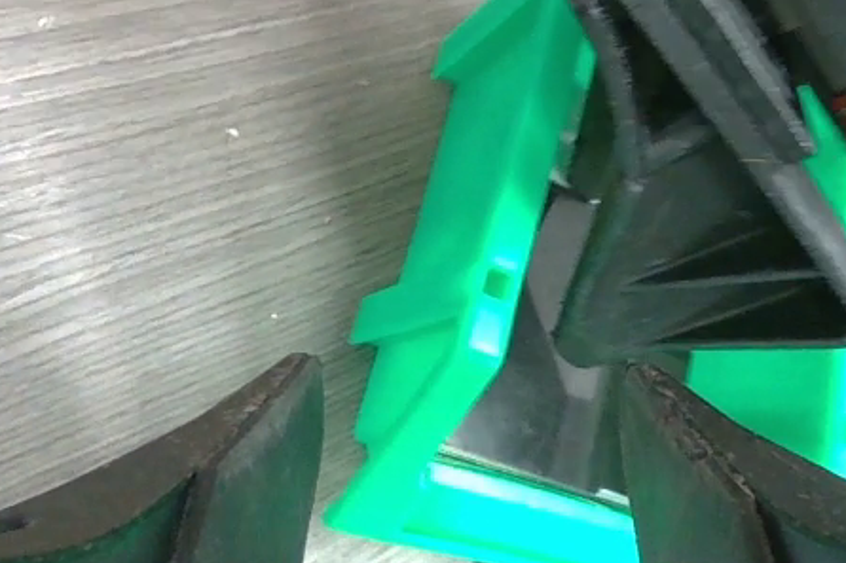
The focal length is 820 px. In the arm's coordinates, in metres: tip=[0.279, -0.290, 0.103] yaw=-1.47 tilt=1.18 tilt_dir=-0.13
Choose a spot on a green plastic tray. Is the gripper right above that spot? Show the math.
Green plastic tray: at (431, 503)
Spot straight below the gripper: (311, 417)
Offset right in the image ≈ 0.022 m
Offset up in the image ≈ -0.022 m
Image right, in the arm's axes = (cos(yaw), sin(yaw)) = (cos(-1.47), sin(-1.47)) = (0.101, -0.995)
Image up, in the arm's axes = (-sin(yaw), cos(yaw)) = (0.995, 0.101)
Move = offset right · image right + offset up · image up = 0.022 · (0.101, -0.995) + (-0.022) · (0.995, 0.101) = (-0.020, -0.024) m
Goal = tip + move = (0.279, -0.290) + (-0.020, -0.024) = (0.259, -0.314) m
Length of the move = √((-0.020)² + (-0.024)²) = 0.031 m
Lined up (within 0.02 m)? 0.031 ≥ 0.02, so no
